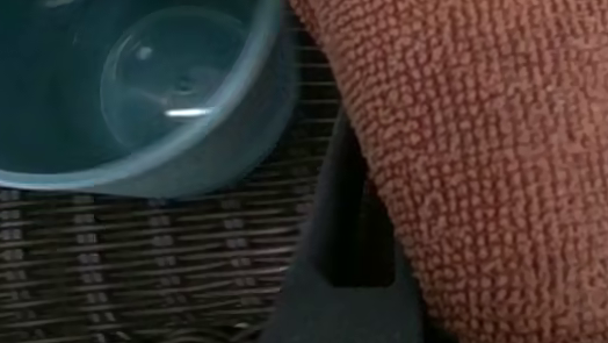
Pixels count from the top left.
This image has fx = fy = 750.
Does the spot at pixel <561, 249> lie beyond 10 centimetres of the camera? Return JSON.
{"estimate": false}
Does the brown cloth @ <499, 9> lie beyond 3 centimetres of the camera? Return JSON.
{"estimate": true}
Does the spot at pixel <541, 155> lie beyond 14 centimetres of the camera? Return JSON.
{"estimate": false}
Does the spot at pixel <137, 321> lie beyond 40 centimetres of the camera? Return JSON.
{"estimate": false}
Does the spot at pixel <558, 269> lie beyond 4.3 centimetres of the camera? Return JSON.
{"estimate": true}
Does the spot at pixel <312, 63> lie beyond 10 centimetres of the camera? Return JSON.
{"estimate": true}
